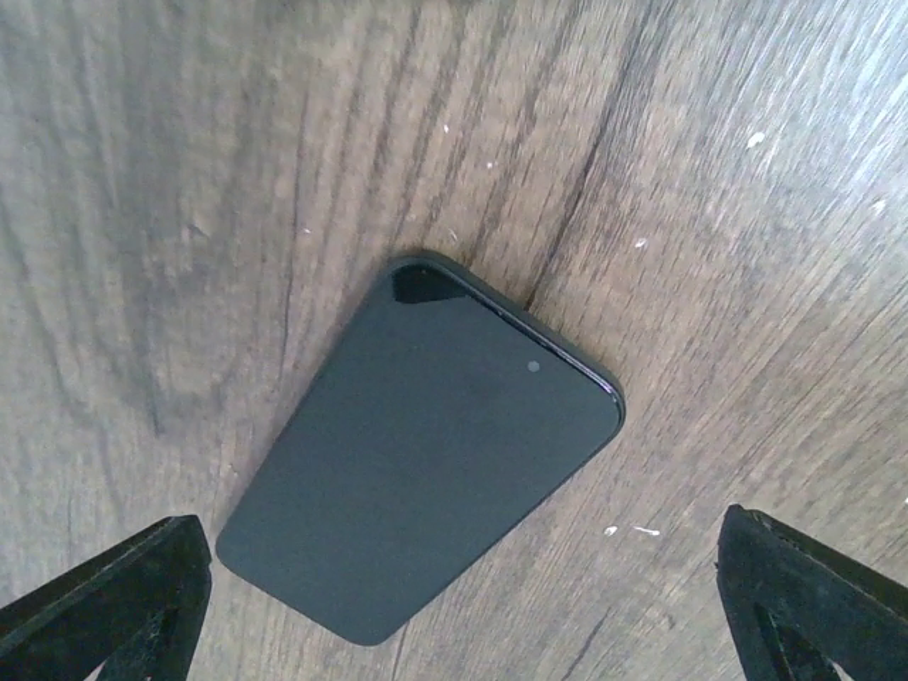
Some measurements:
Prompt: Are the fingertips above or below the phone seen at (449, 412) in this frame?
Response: below

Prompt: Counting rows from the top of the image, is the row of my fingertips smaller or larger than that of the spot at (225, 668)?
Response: smaller

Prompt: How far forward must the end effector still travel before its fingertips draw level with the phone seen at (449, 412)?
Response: 5.4 centimetres

